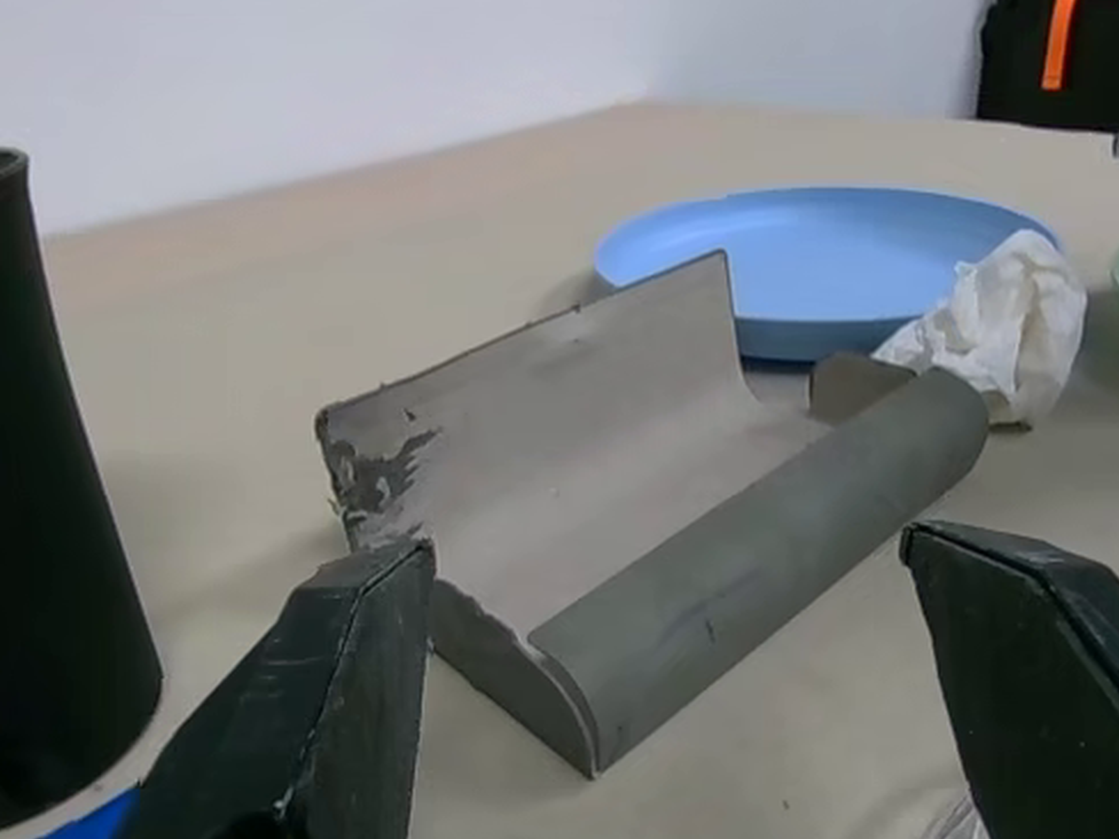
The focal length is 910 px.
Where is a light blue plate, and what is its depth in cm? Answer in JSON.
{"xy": [833, 264], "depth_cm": 42.4}
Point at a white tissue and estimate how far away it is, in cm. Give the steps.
Pixel: (1005, 333)
Edge pixels: (953, 291), (1061, 393)
Size in the image = sqrt((1061 - 953)**2 + (393 - 291)**2) = 149 px
Real size ~ 4.4 cm
Distance = focal length * real size / size in the image = 910 * 4.4 / 149 = 26.9 cm
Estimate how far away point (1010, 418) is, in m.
0.276
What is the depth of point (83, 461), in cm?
17.8
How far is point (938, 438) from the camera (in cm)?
24.0
